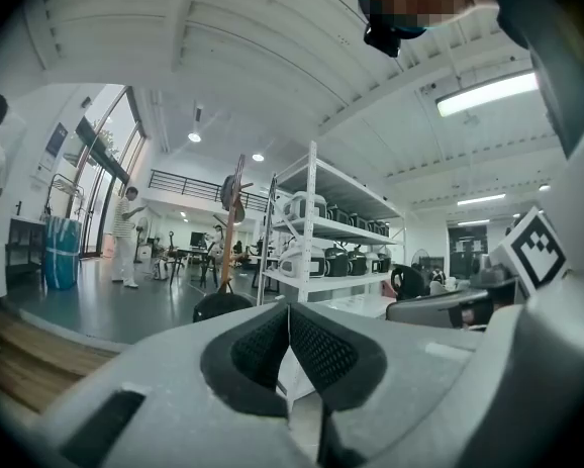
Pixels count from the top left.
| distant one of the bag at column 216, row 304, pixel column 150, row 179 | pixel column 150, row 179 |
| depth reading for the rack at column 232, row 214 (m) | 0.74 |
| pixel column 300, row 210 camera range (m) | 1.10 |
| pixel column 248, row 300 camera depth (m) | 0.69 |
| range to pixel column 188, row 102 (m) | 3.07 |
